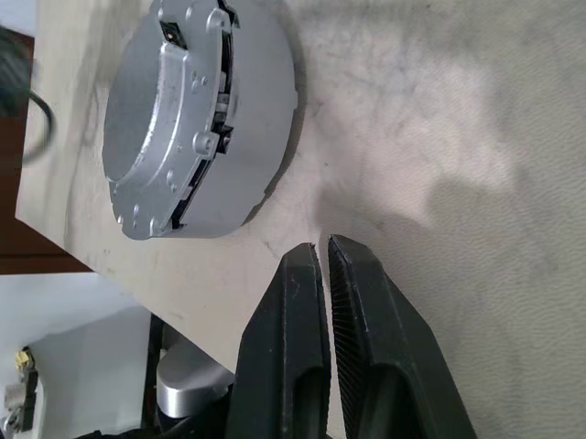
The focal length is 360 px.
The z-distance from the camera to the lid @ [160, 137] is 4.5in.
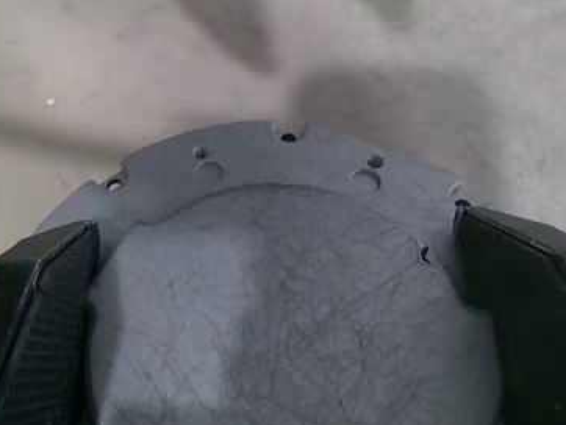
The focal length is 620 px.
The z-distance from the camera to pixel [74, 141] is 5.6in.
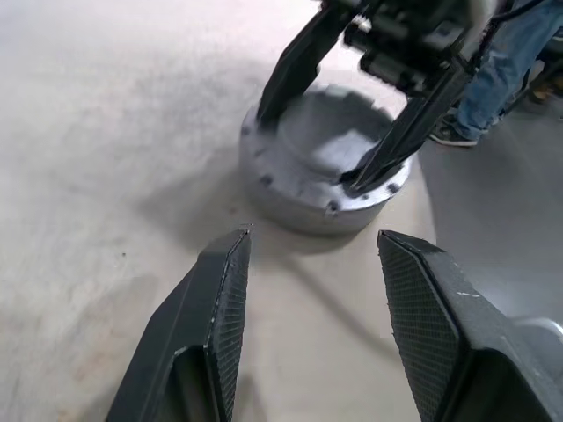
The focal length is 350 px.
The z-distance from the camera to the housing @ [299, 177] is 7.1in.
